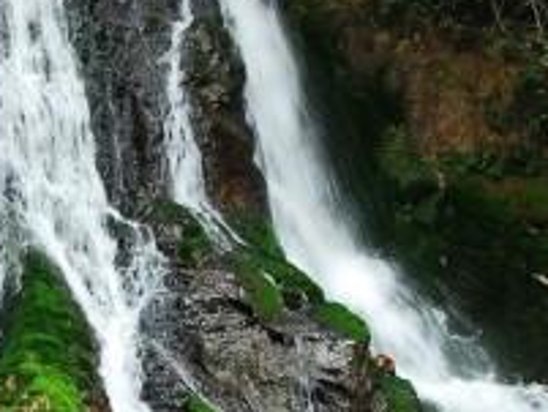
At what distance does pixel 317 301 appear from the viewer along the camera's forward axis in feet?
31.5

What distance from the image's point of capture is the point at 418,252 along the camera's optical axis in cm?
1174

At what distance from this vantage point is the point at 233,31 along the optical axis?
11956mm

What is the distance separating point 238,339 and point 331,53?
4.61m

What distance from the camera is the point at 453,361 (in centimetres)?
1083

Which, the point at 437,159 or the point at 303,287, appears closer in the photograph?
the point at 303,287

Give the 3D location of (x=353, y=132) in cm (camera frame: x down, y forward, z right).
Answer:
(-69, 1237, 72)

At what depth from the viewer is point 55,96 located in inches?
415

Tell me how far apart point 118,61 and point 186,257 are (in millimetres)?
2322

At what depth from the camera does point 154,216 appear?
9979 mm

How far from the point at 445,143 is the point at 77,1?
3.62 meters

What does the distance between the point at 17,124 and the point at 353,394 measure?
3.56 m

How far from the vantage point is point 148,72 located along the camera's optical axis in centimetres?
1104

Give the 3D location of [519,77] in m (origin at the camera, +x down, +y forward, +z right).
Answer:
(-1.18, 12.39, 2.21)

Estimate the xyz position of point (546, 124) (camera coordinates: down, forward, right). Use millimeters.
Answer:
(-738, 12123, 2397)

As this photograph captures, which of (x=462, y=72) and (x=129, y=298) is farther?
(x=462, y=72)

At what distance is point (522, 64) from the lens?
40.9ft

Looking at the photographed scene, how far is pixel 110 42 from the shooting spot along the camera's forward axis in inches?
440

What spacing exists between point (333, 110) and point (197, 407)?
190 inches

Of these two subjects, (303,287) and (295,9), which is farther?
(295,9)

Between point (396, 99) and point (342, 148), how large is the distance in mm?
796
